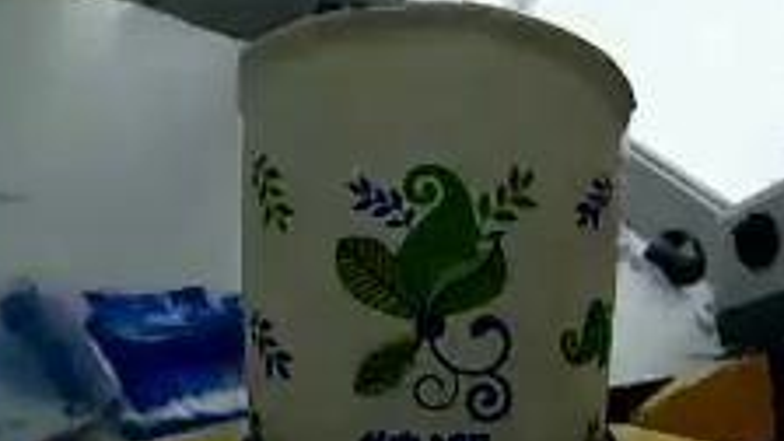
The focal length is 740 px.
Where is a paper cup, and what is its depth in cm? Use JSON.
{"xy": [435, 295], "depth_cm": 9.3}
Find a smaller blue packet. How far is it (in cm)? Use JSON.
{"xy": [166, 344], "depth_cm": 37.5}
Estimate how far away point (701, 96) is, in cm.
230.9
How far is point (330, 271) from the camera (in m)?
0.10
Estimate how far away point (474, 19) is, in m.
0.10
